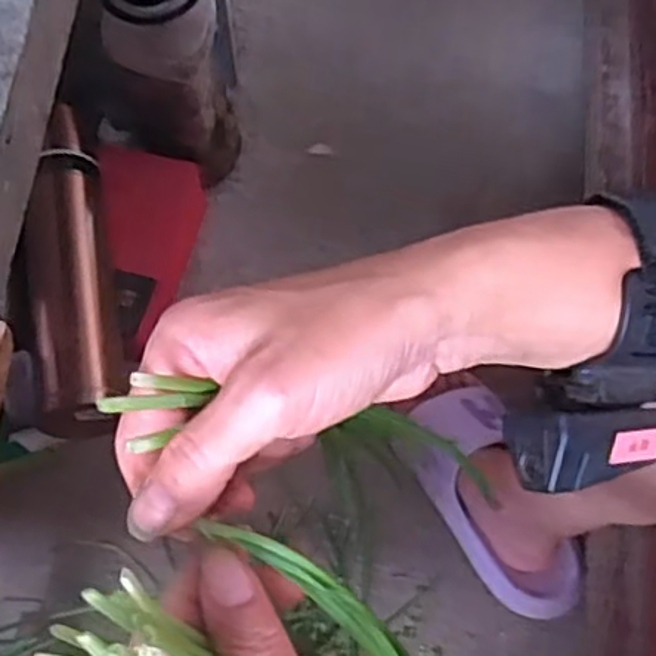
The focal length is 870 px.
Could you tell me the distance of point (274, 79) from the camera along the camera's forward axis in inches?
42.50

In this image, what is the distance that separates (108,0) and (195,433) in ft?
2.049

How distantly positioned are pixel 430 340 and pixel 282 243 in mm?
723

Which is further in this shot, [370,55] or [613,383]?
[370,55]

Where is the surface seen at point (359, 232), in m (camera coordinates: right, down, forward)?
(0.034, -0.105, 1.002)

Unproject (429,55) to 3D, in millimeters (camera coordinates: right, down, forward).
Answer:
(120, -327, 1107)

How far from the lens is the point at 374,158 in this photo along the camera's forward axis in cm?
104.3

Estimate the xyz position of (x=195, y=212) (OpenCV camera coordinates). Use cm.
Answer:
(-14.2, -12.2, 94.0)

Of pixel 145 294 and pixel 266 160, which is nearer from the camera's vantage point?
pixel 145 294

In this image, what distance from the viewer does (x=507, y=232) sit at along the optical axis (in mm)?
282

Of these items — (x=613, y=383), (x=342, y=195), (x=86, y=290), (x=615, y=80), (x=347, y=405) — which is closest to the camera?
(x=347, y=405)

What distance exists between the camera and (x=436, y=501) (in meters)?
0.848

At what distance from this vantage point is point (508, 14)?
113.6cm

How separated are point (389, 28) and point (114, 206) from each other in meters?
0.443

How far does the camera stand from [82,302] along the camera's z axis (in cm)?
80.8

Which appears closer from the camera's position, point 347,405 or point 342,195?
point 347,405

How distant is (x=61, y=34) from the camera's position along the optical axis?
399 millimetres

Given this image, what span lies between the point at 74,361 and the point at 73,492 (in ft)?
0.474

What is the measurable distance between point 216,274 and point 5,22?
2.008 ft

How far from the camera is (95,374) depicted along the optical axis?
30.00 inches

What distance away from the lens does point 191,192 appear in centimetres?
94.9

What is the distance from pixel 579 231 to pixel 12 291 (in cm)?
62.2

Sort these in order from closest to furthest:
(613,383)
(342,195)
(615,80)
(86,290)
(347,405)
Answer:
(347,405) → (613,383) → (86,290) → (615,80) → (342,195)
